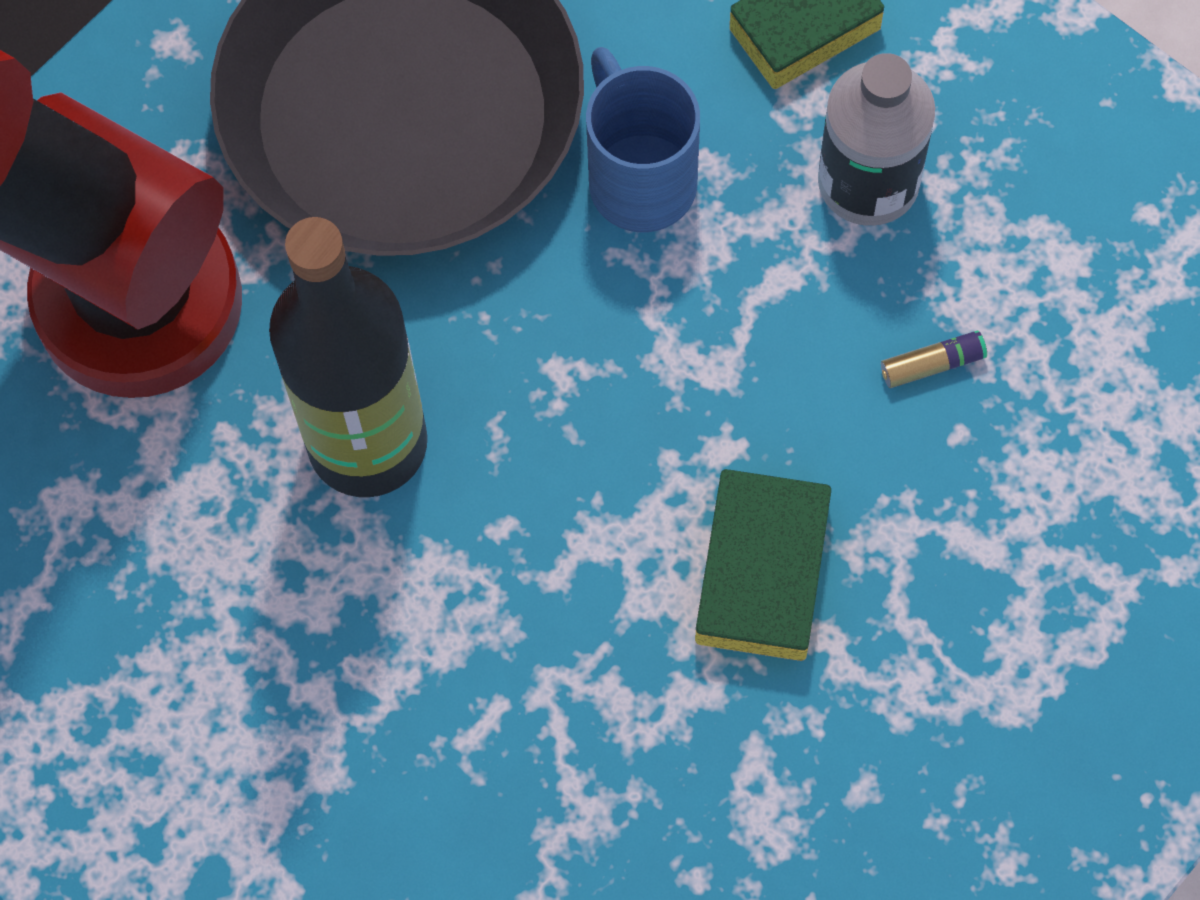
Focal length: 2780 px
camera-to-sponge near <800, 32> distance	1.81 m
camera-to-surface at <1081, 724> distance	1.68 m
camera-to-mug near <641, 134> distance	1.81 m
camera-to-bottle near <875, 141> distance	1.69 m
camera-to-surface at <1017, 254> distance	1.78 m
